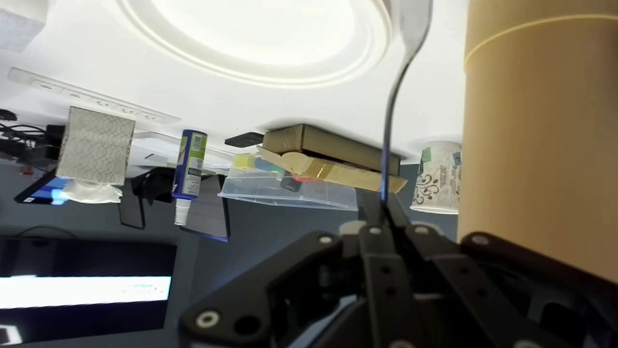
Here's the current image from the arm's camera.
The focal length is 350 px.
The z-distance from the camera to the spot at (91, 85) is 51.8cm.
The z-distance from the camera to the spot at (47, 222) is 237.6cm.
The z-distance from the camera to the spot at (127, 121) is 68.5cm.
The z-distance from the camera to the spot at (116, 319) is 265.4cm.
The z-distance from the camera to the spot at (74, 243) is 247.6cm.
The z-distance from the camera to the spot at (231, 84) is 44.5cm.
